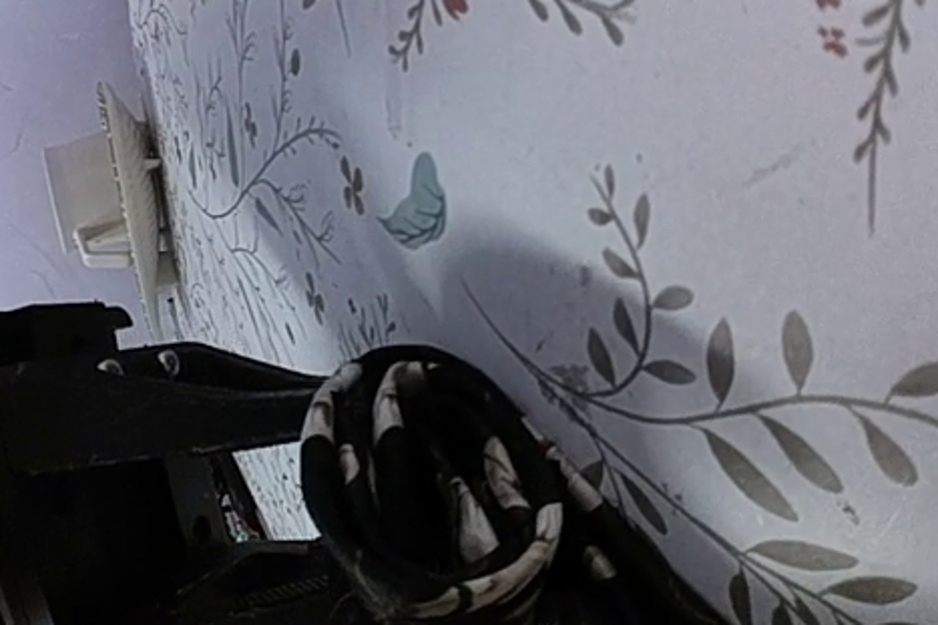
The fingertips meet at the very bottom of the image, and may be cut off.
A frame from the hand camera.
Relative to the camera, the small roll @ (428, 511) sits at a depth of 9 centimetres.
